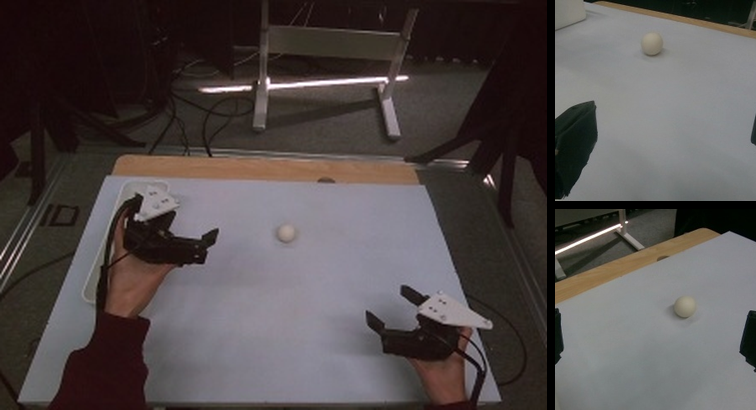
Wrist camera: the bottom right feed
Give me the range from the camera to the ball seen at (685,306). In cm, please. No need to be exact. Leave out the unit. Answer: 33
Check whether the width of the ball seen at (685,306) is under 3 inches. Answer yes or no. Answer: yes
